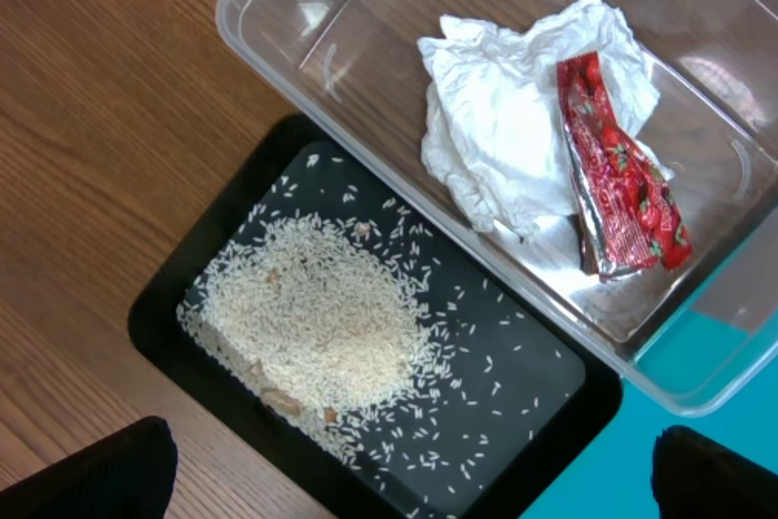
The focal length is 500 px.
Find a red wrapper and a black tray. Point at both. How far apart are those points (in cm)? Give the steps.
Red wrapper: at (629, 212), depth ≈ 28.8 cm
Black tray: at (488, 504), depth ≈ 34.7 cm
Difference in the image plane ≈ 20.9 cm
Depth difference = 34.7 - 28.8 = 5.9 cm
Distance = sqrt(difference in the image plane^2 + depth difference^2) = sqrt(20.9^2 + 5.9^2) = 21.7 cm
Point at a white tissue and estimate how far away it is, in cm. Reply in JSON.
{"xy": [496, 156], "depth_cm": 30.4}
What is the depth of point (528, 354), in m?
0.341
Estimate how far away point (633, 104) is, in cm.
30.3
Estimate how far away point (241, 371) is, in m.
0.354
